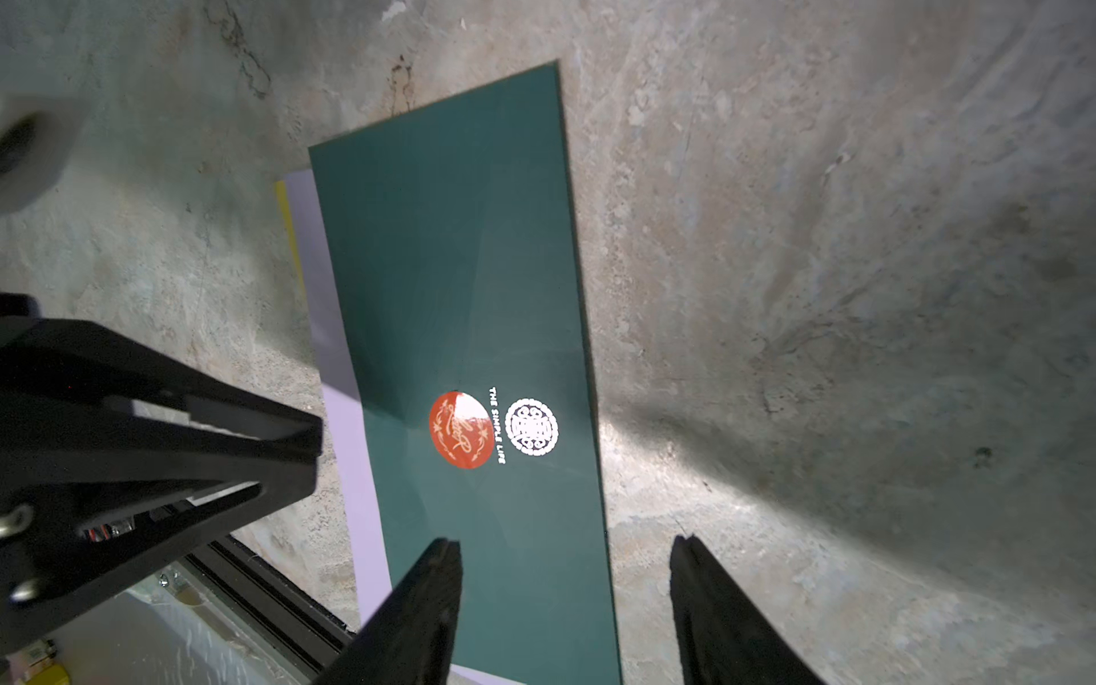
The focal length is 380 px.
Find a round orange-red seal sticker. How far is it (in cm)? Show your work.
Position in the image: (459, 430)
Opposite edges: (440, 396), (482, 464)
Size in pixels = sqrt((482 - 440)**2 + (464 - 396)**2) = 80 px
Actual size ~ 3.2 cm
Distance = focal length * actual size / size in pixels = 380 * 3.2 / 80 = 15.2 cm
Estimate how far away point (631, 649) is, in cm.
14.9
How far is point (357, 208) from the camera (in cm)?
15.7
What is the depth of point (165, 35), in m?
0.18
